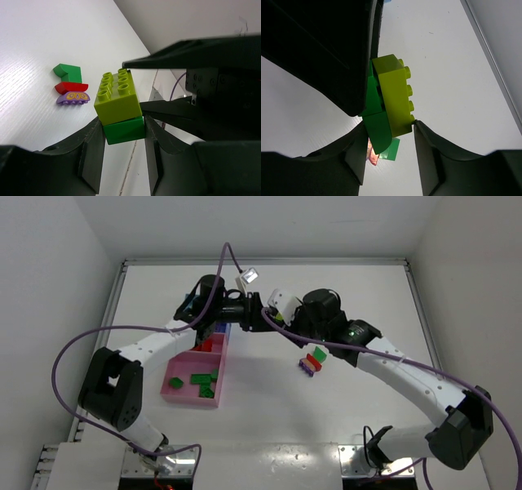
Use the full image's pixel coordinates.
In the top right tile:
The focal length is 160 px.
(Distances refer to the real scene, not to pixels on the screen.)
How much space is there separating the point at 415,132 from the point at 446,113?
1.076 feet

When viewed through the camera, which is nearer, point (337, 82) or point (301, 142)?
point (337, 82)

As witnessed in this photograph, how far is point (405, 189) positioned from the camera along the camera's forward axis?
385 mm

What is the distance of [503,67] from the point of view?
1.798 ft

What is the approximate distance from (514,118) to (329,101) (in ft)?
1.992

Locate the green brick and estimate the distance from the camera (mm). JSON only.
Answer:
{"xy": [377, 130], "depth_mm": 133}

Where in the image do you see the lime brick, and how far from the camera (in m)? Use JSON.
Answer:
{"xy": [393, 94], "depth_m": 0.118}

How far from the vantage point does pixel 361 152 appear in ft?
0.366

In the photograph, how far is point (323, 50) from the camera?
0.082m

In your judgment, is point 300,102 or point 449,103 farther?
point 449,103

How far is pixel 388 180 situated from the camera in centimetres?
37.0

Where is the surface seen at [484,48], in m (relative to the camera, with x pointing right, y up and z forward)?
(0.294, 0.168, 0.518)

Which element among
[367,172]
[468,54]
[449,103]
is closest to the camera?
[367,172]

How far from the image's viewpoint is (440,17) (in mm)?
441

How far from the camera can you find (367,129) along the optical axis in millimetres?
129

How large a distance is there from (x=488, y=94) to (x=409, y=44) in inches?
11.99

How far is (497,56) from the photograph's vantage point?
0.541 meters

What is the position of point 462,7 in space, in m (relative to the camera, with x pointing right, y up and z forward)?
(0.203, 0.274, 0.473)

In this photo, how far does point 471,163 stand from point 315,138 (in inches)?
12.99
